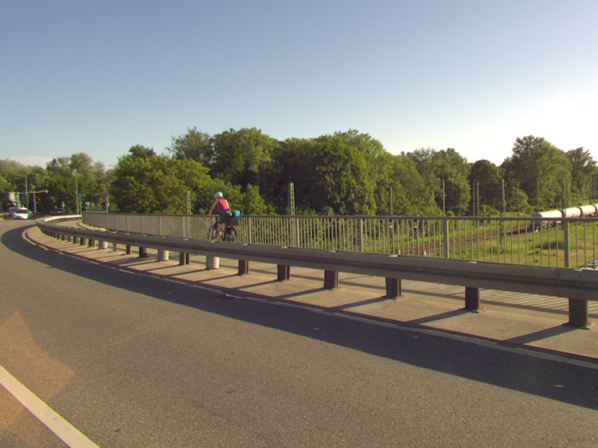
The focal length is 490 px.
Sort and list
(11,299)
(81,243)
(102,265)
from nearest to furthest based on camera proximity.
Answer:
(11,299) → (102,265) → (81,243)

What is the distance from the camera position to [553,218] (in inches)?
310

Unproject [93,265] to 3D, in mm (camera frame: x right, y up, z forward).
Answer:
(-5686, -1100, 14435)

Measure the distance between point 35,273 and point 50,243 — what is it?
1148 cm

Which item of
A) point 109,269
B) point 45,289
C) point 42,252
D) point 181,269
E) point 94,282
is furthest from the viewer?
point 42,252

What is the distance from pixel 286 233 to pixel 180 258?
3060 mm

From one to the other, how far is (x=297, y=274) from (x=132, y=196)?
71.1m

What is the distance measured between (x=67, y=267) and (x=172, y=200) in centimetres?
6465

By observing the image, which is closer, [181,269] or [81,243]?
[181,269]

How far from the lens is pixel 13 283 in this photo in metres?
11.1

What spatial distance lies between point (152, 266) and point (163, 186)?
68.7 meters

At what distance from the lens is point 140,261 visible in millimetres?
13931

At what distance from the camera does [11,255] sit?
61.5 feet

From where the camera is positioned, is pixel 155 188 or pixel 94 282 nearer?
pixel 94 282

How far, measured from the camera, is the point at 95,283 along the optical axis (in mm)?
10595

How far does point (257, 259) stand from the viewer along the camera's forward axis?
9.27 meters

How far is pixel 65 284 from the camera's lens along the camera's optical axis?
35.1 feet

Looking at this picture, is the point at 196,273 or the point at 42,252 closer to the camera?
the point at 196,273

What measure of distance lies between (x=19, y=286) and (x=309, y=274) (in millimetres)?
5903

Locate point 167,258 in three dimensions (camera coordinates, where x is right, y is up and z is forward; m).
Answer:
(-3.49, -0.88, 13.64)

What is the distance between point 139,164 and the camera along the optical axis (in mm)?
82543

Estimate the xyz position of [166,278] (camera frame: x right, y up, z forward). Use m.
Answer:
(-2.83, -1.13, 11.00)

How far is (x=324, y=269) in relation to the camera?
310 inches
